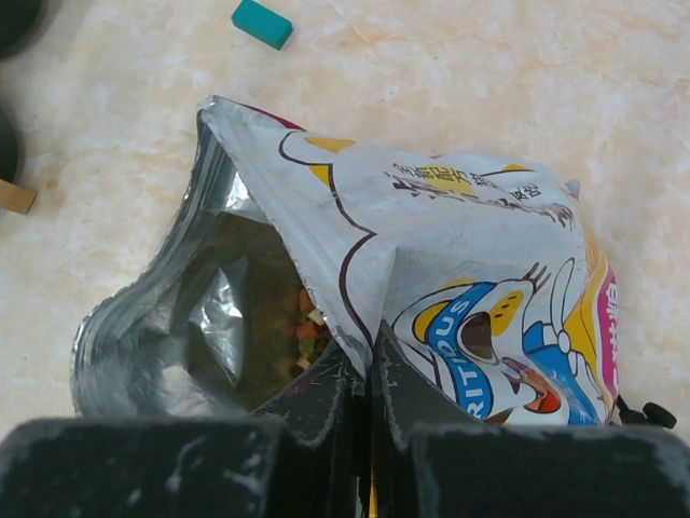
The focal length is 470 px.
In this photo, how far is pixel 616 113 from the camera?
41.7 centimetres

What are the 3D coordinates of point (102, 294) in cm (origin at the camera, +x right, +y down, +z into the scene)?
(-20.3, 3.0, 40.7)

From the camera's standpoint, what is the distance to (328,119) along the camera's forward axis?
1.393 ft

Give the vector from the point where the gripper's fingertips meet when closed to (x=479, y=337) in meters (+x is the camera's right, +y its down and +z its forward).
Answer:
(0.053, 0.013, 0.056)

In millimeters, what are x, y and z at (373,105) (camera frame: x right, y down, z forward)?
(27, -140, 425)

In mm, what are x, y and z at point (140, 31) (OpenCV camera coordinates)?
(-188, -210, 443)

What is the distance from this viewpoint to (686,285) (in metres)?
0.39

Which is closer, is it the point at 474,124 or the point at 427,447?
the point at 427,447

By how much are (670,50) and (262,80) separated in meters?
0.39

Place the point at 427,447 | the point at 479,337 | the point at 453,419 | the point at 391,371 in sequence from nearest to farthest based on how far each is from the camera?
the point at 427,447, the point at 453,419, the point at 391,371, the point at 479,337

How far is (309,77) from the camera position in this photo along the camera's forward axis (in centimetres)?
43.1

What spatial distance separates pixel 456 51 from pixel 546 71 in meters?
0.09

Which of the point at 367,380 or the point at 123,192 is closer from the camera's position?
the point at 367,380

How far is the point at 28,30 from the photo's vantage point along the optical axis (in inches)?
17.34

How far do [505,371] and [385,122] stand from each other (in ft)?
0.91

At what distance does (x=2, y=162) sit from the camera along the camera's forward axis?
0.40 meters

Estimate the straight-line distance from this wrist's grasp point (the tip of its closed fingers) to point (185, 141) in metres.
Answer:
0.34

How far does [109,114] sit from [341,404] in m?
0.43

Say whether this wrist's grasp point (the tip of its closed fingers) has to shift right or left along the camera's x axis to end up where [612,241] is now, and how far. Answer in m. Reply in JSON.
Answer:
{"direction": "right", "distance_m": 0.233}

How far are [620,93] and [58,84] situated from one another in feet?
1.70

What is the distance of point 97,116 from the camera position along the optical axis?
0.43m

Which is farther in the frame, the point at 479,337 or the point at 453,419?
the point at 479,337

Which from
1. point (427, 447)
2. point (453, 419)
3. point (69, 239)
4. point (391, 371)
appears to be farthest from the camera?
point (69, 239)

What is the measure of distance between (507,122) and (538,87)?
4.7 centimetres

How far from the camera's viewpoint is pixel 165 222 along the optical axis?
415mm

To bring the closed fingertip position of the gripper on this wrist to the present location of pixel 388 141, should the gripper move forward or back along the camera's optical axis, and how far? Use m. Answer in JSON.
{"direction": "forward", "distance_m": 0.270}

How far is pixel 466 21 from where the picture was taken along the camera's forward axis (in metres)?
0.44
